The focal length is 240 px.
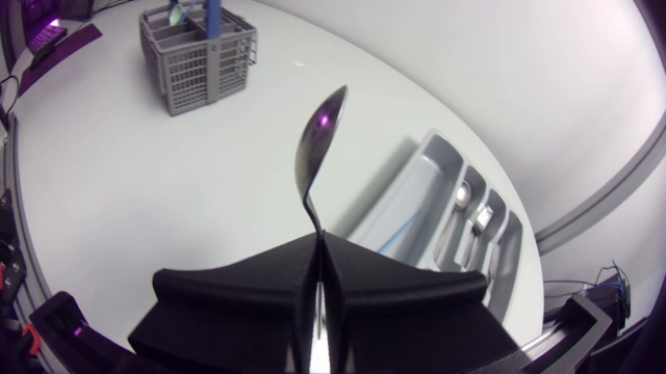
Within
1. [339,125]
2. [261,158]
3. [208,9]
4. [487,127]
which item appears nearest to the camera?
[208,9]

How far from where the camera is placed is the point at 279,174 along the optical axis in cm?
31.0

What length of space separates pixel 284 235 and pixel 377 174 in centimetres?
17.7

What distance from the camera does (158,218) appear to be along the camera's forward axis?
0.224 meters

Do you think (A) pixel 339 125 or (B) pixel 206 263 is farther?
(A) pixel 339 125

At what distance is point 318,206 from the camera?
30.1 cm

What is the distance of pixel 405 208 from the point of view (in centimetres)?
34.2

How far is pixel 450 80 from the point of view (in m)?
0.570

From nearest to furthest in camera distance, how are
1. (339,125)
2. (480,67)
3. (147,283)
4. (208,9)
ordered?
(147,283)
(208,9)
(339,125)
(480,67)

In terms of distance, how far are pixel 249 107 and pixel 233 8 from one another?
0.521 m

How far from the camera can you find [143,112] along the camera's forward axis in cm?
29.0

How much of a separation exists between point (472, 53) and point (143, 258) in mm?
787

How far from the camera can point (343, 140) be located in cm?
38.2

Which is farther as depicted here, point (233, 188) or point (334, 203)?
point (334, 203)

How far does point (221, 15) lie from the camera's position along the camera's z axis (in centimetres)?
31.7

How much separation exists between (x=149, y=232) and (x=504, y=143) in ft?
2.808

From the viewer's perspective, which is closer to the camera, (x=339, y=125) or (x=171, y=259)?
(x=171, y=259)

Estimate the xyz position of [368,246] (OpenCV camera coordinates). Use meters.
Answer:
(0.058, 0.091, 0.288)

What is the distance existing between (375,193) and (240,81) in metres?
0.282

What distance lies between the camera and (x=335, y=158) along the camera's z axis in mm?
355

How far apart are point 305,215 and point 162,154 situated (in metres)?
0.212

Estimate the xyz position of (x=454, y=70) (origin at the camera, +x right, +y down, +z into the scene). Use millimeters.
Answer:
(366, -294, 543)

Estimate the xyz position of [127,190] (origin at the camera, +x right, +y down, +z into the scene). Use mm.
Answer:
(-248, 20, 224)
